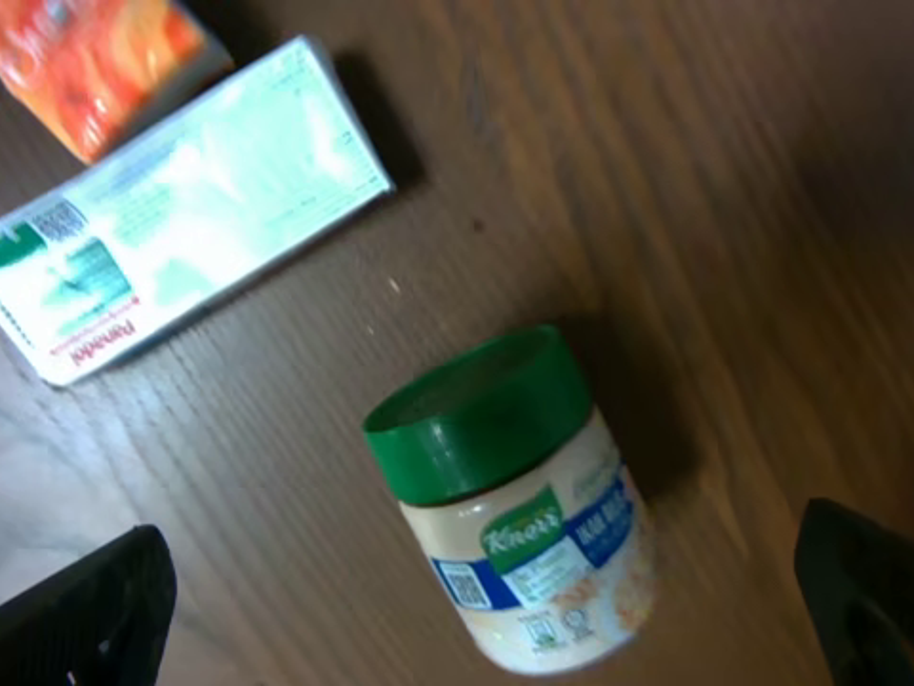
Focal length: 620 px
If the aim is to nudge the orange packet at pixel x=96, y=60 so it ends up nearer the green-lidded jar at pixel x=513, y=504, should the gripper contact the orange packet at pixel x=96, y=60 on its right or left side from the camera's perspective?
Left
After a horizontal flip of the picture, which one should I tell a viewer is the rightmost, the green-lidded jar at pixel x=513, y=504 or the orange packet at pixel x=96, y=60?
The orange packet
